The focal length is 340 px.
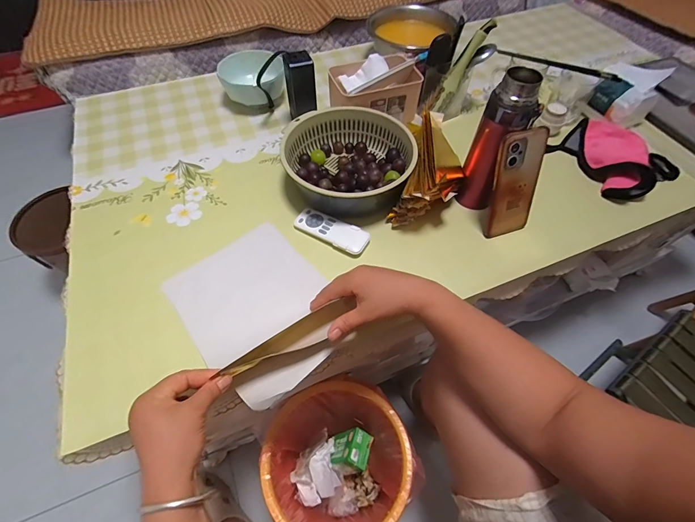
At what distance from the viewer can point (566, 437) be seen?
0.329 metres

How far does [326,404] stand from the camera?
0.660 metres

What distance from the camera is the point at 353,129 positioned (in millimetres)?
659

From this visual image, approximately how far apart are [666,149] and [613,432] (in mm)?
638

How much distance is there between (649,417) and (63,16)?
1.768 meters

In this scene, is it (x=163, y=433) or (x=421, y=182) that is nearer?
(x=163, y=433)

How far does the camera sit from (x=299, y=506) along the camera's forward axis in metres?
0.614

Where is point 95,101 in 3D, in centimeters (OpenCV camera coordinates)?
(-58.3, -36.8, 78.5)

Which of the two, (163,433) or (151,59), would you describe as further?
(151,59)

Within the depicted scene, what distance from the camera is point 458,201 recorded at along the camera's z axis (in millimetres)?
593

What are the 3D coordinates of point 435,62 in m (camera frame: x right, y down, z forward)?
(0.171, -0.386, 0.658)

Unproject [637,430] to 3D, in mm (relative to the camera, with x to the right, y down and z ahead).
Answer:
(238, 139, 278)

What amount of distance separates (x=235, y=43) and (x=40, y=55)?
0.597 metres

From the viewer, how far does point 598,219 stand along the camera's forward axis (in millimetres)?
653

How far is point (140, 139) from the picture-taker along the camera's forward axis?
0.698m

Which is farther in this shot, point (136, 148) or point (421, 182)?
point (136, 148)

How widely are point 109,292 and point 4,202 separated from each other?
6.304 feet

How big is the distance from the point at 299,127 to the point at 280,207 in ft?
0.490

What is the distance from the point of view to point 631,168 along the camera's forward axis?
22.68 inches

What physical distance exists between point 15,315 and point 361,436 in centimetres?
130.1

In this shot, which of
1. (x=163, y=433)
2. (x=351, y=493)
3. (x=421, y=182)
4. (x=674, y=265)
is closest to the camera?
(x=163, y=433)

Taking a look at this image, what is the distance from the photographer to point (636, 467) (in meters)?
0.261

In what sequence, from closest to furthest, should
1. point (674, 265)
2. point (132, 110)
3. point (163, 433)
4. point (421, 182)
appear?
point (163, 433)
point (421, 182)
point (132, 110)
point (674, 265)
